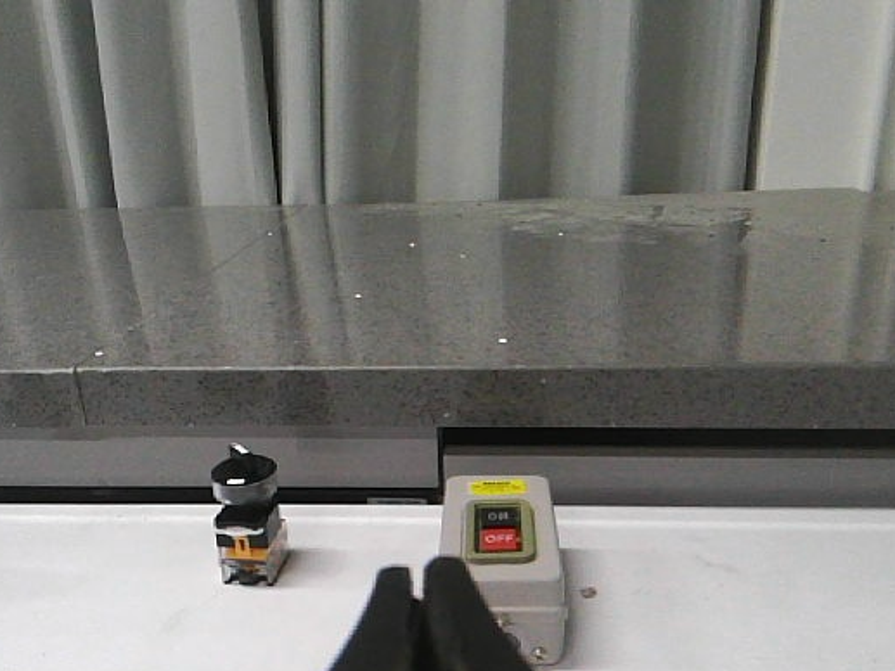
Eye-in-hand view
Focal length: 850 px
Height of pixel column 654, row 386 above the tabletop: 8.4 cm
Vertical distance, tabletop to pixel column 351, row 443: 3.9 cm
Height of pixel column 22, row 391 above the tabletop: 8.2 cm
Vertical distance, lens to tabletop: 27.0 cm
